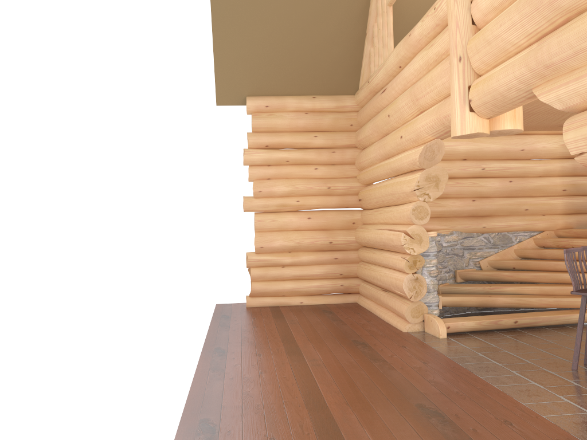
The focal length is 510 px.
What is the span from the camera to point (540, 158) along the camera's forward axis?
30.4 ft

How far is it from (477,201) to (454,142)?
3.71 feet

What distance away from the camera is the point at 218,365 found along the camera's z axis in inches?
242

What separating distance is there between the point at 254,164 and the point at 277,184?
2.05ft

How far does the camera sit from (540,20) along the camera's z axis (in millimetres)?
4181

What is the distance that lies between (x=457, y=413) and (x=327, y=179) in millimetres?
6883

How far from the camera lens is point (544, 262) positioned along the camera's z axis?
8.59m

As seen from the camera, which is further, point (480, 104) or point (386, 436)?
point (480, 104)

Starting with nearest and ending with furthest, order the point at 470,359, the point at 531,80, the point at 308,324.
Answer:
the point at 531,80 → the point at 470,359 → the point at 308,324

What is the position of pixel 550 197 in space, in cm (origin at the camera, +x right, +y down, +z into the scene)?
(468, -40, 928)

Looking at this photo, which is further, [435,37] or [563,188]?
[563,188]

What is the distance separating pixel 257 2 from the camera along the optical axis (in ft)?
30.9

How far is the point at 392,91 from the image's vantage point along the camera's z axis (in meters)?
8.30

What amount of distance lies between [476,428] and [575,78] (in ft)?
9.20

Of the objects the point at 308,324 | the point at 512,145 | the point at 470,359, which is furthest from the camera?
the point at 512,145

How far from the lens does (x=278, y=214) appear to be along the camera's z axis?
10698 millimetres

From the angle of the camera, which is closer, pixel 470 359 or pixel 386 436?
pixel 386 436

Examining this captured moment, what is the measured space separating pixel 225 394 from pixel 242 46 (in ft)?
23.1

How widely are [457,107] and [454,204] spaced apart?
3801mm

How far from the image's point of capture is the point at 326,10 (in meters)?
9.63

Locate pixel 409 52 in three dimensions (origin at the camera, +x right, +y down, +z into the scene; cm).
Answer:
(171, -246, 748)

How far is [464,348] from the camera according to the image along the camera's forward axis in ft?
21.8

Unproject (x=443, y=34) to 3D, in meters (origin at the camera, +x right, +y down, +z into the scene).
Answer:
(1.81, -2.25, 6.15)
